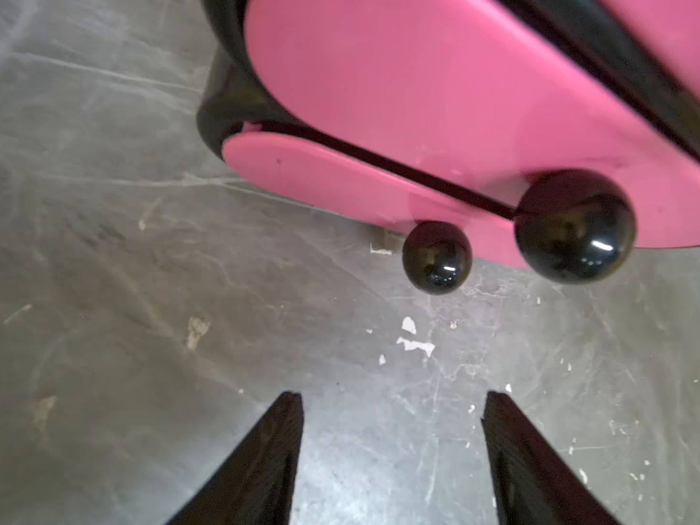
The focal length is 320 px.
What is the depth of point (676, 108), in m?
0.060
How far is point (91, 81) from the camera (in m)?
0.116
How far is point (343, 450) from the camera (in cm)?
14.2
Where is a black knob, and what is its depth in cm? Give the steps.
Position in the image: (573, 218)
Edge pixels: (570, 170), (579, 283)
Span in pixels = √((579 − 570)² + (283 − 170)²) = 113 px
Actual span ≈ 2.7 cm
Distance from the camera = focal length × actual span / span in pixels = 320 × 2.7 / 113 = 7.6 cm
